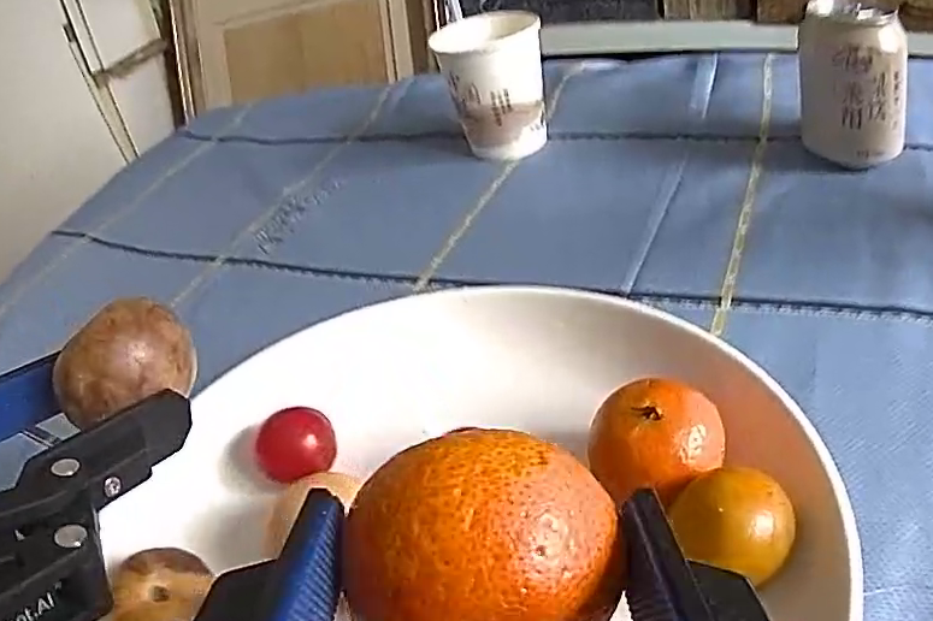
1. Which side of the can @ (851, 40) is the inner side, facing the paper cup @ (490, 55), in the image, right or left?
Left.
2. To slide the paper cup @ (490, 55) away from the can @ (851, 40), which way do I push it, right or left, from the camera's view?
Left.
